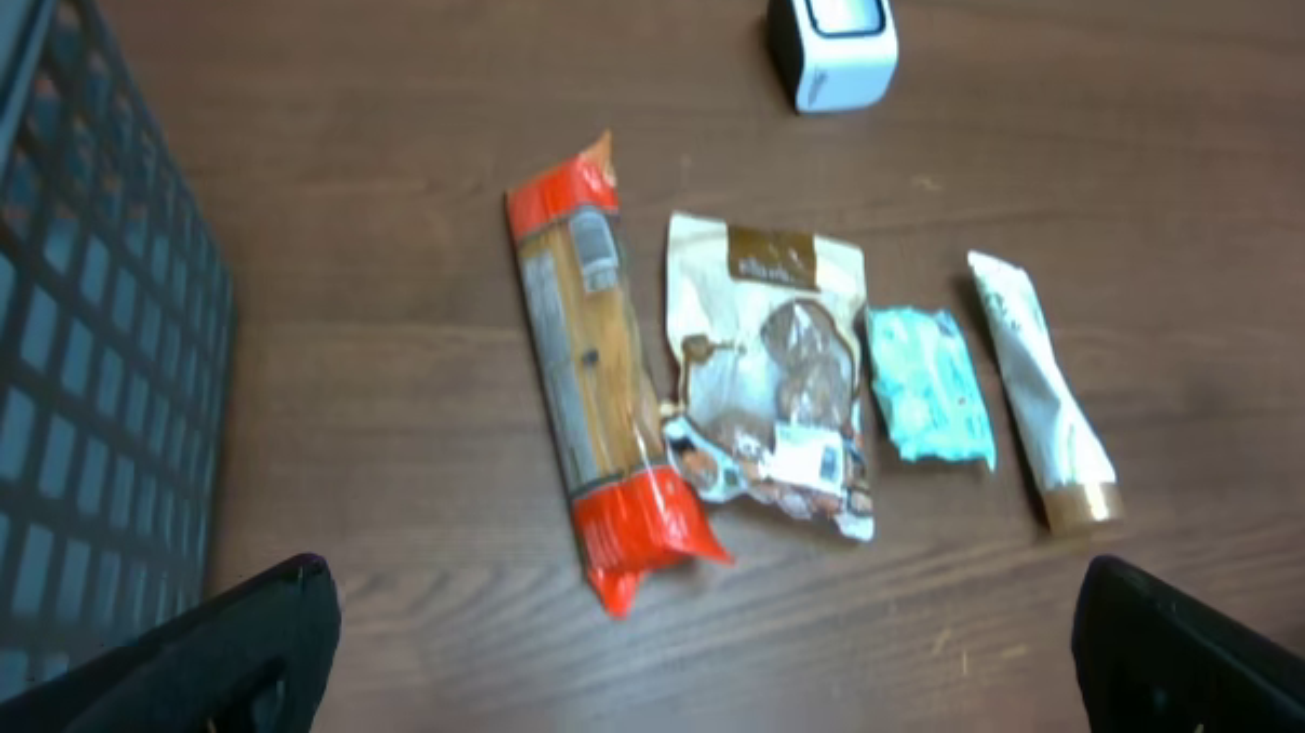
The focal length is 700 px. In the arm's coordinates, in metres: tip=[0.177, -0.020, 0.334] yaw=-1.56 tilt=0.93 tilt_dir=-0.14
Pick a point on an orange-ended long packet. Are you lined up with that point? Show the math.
Orange-ended long packet: pixel (595, 396)
Spot straight below the gripper: (572, 667)
Error right in the picture ≈ -0.001 m
Error up in the picture ≈ 0.147 m
Picture right, in the arm's axes = (cos(yaw), sin(yaw)) = (cos(-1.56), sin(-1.56)) = (0.011, -1.000)
Picture up, in the arm's axes = (-sin(yaw), cos(yaw)) = (1.000, 0.011)
Move = error right * picture right + error up * picture up = -0.001 * (0.011, -1.000) + 0.147 * (1.000, 0.011) = (0.147, 0.003) m
Target = tip + move = (0.177, -0.020) + (0.147, 0.003) = (0.324, -0.017) m
Length of the move = sqrt(0.147^2 + 0.003^2) = 0.147 m
Lined up (within 0.02 m)? 0.147 >= 0.02, so no
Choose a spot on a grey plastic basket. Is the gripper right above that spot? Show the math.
Grey plastic basket: pixel (89, 366)
Spot straight below the gripper: (572, 667)
Error right in the picture ≈ -0.186 m
Error up in the picture ≈ 0.089 m
Picture right, in the arm's axes = (cos(yaw), sin(yaw)) = (cos(-1.56), sin(-1.56)) = (0.011, -1.000)
Picture up, in the arm's axes = (-sin(yaw), cos(yaw)) = (1.000, 0.011)
Move = error right * picture right + error up * picture up = -0.186 * (0.011, -1.000) + 0.089 * (1.000, 0.011) = (0.087, 0.187) m
Target = tip + move = (0.177, -0.020) + (0.087, 0.187) = (0.264, 0.167) m
Length of the move = sqrt(0.087^2 + 0.187^2) = 0.206 m
Lined up (within 0.02 m)? 0.206 >= 0.02, so no
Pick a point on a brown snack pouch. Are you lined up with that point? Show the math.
Brown snack pouch: pixel (772, 377)
Spot straight below the gripper: (572, 667)
Error right in the picture ≈ 0.117 m
Error up in the picture ≈ 0.182 m
Picture right, in the arm's axes = (cos(yaw), sin(yaw)) = (cos(-1.56), sin(-1.56)) = (0.011, -1.000)
Picture up, in the arm's axes = (-sin(yaw), cos(yaw)) = (1.000, 0.011)
Move = error right * picture right + error up * picture up = 0.117 * (0.011, -1.000) + 0.182 * (1.000, 0.011) = (0.183, -0.115) m
Target = tip + move = (0.177, -0.020) + (0.183, -0.115) = (0.360, -0.135) m
Length of the move = sqrt(0.183^2 + (-0.115)^2) = 0.216 m
Lined up (within 0.02 m)? 0.216 >= 0.02, so no
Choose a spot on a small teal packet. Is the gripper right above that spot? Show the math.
Small teal packet: pixel (930, 388)
Spot straight below the gripper: (572, 667)
Error right in the picture ≈ 0.230 m
Error up in the picture ≈ 0.181 m
Picture right, in the arm's axes = (cos(yaw), sin(yaw)) = (cos(-1.56), sin(-1.56)) = (0.011, -1.000)
Picture up, in the arm's axes = (-sin(yaw), cos(yaw)) = (1.000, 0.011)
Move = error right * picture right + error up * picture up = 0.230 * (0.011, -1.000) + 0.181 * (1.000, 0.011) = (0.184, -0.228) m
Target = tip + move = (0.177, -0.020) + (0.184, -0.228) = (0.361, -0.248) m
Length of the move = sqrt(0.184^2 + (-0.228)^2) = 0.293 m
Lined up (within 0.02 m)? 0.293 >= 0.02, so no
